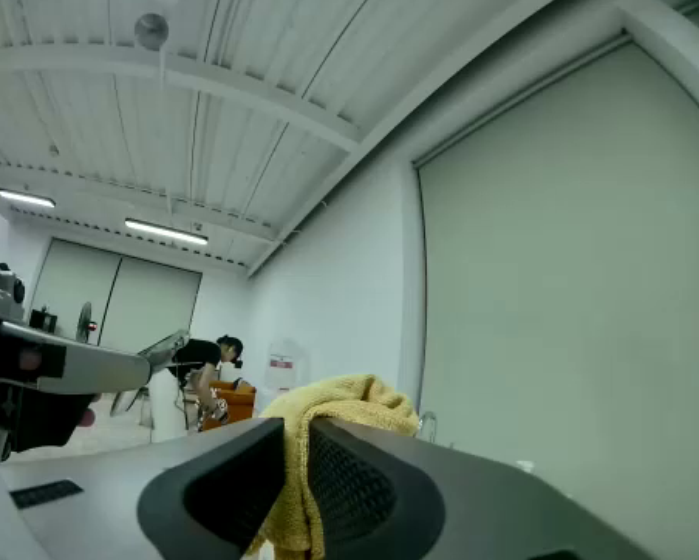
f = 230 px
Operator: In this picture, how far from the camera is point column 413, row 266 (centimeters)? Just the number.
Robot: 133.3
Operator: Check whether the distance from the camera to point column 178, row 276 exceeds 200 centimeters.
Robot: Yes.
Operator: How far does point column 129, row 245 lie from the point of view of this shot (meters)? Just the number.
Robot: 3.287
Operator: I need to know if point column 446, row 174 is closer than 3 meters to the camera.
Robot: Yes.
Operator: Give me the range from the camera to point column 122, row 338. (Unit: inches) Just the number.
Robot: 116.2
